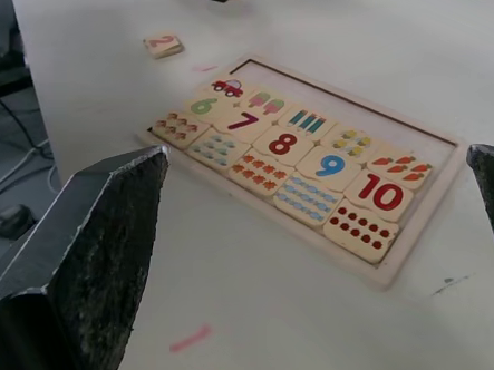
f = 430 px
Which side edge of the image is the puzzle board at (341, 171) close to, left or right?
right
Which border of the frame, right or left, lies nearest the puzzle board at (341, 171)?
right
